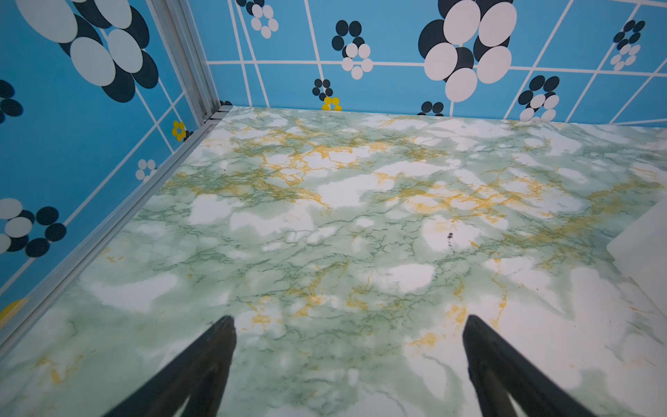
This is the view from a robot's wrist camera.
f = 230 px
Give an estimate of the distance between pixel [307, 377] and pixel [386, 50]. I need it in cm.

Close to 40.8 centimeters.

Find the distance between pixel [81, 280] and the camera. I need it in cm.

Depth: 18.8 centimeters.

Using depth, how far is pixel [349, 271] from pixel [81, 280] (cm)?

Somewhere around 21.6 centimeters.

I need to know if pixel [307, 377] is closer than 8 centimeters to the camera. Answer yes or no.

no

